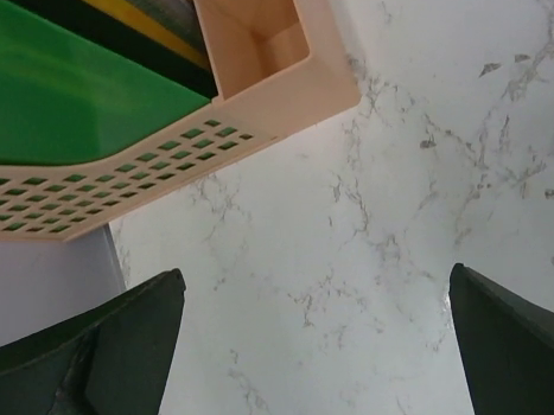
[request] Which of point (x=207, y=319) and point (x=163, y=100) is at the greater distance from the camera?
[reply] point (x=207, y=319)
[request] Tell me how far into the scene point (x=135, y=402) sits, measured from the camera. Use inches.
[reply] 4.5 inches
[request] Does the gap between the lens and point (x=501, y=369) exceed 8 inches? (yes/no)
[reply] no
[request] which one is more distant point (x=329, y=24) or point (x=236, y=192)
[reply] point (x=236, y=192)
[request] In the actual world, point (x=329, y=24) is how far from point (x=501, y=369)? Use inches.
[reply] 10.9 inches
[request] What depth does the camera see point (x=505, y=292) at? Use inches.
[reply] 4.5 inches
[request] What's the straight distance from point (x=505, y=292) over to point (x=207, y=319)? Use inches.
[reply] 12.0 inches
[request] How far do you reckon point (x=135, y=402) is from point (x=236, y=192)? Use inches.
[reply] 10.8 inches
